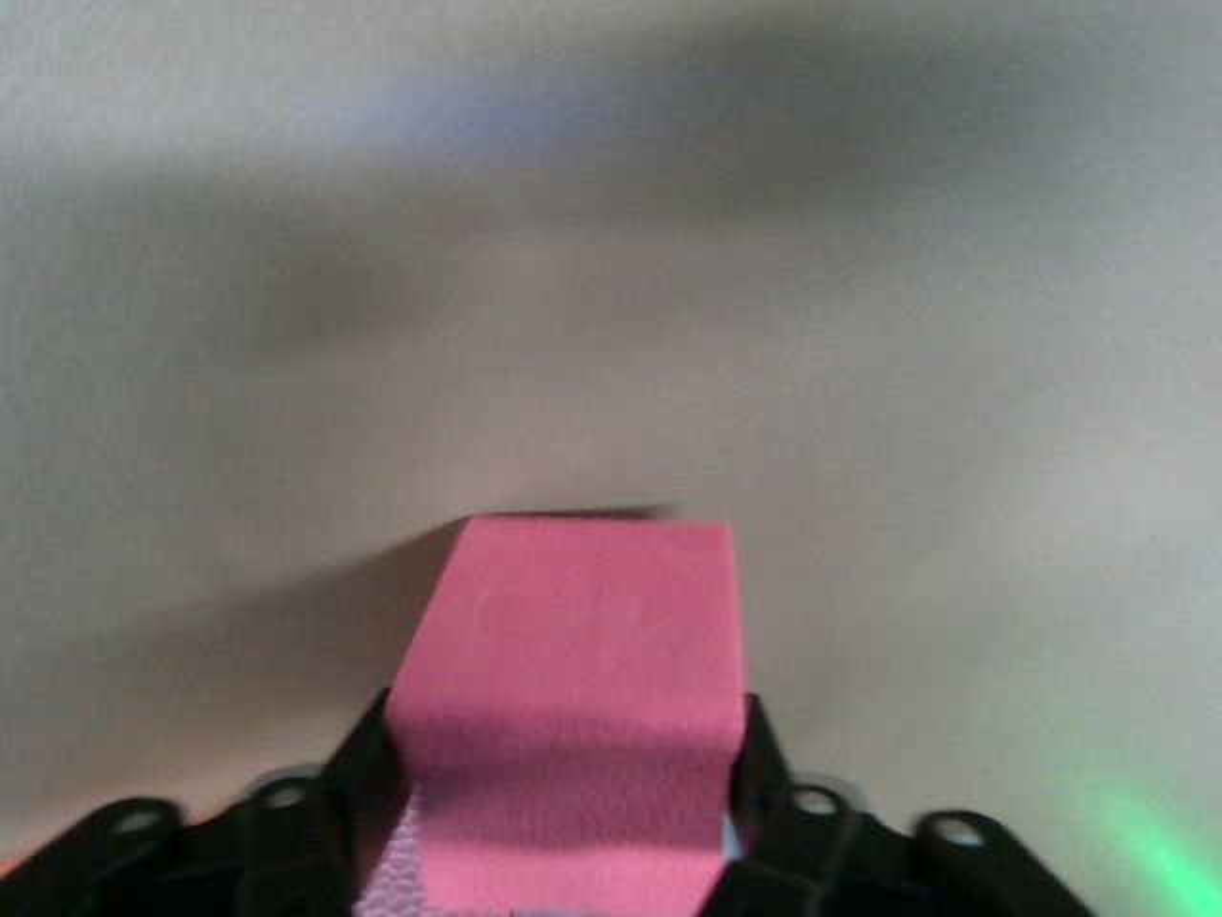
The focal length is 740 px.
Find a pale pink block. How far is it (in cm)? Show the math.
Pixel: (566, 705)
Edge pixels: (388, 708), (741, 722)
Size in pixels = √((741 - 388)² + (722 - 708)²) = 353 px
True size ≈ 6.2 cm
Depth = focal length · true size / size in pixels = 740 · 6.2 / 353 = 13.0 cm
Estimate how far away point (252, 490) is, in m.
0.158
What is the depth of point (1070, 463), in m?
0.216
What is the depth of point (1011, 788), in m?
0.288
